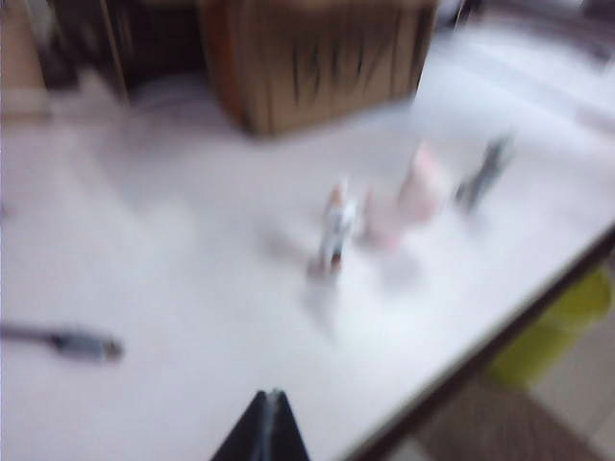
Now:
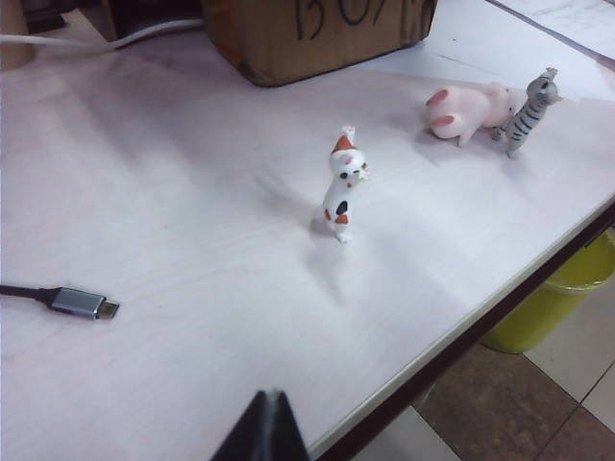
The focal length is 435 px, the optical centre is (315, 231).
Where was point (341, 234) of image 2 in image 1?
[336, 279]
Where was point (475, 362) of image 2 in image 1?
[477, 402]
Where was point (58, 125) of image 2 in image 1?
[72, 179]
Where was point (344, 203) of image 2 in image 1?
[338, 249]
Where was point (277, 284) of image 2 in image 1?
[275, 328]
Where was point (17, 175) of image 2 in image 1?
[33, 227]
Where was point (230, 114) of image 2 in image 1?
[232, 167]
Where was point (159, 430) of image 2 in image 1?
out of view
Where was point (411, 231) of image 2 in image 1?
[401, 276]
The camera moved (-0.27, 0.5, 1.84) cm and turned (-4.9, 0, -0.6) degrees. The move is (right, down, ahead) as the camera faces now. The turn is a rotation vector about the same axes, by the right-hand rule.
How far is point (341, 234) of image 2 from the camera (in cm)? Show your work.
Match in image 1: (336, 279)
Lens distortion: small
With the camera's turn undone = (336, 279) rotated by (4.9, 0, 0.6) degrees = (336, 242)
Shift in y = 242 − 234 = 8 px, too small to triangulate
Depth by eye ≈ 24.3 cm
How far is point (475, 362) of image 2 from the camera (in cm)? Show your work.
Match in image 1: (477, 402)
Lens distortion: small
With the camera's turn undone = (477, 402) rotated by (4.9, 0, 0.6) degrees = (471, 362)
Shift in x = 471 − 475 = -4 px, too small to triangulate
Depth by eye ≈ 95.0 cm
